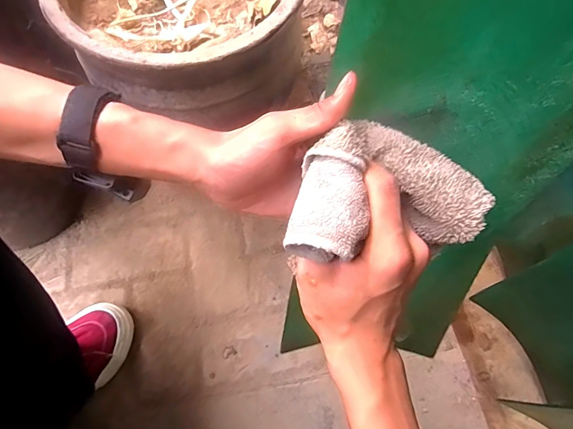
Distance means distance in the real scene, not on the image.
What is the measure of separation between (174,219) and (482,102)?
1.889ft

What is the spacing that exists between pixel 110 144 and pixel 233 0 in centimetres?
32.4

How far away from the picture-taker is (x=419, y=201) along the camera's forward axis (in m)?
0.255

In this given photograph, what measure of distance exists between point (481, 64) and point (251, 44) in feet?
0.903

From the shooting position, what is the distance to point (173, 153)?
27.5 cm

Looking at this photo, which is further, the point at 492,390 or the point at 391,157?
the point at 492,390

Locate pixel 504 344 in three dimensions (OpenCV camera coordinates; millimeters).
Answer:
(336, 200, 592)

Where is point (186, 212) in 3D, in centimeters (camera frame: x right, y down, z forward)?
(-18.5, -0.4, 71.7)

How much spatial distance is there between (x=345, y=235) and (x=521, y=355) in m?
0.530

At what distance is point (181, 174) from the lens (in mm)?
282

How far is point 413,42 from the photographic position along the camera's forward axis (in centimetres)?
22.3

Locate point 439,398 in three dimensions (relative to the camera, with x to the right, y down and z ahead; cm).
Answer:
(24.0, 28.8, 60.4)

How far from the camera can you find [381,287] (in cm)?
24.0

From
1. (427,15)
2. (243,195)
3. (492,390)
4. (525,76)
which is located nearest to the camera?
(427,15)

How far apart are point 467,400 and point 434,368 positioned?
6.7 cm

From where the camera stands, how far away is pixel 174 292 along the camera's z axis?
66.1cm

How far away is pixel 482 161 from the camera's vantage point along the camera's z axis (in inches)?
11.32

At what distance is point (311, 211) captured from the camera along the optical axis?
0.221 meters

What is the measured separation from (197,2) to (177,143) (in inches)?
12.52

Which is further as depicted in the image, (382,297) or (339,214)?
(382,297)

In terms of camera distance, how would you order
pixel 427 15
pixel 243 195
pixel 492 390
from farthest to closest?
pixel 492 390 → pixel 243 195 → pixel 427 15

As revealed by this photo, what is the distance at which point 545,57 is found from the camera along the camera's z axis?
222 mm

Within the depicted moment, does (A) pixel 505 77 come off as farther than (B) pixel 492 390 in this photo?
No
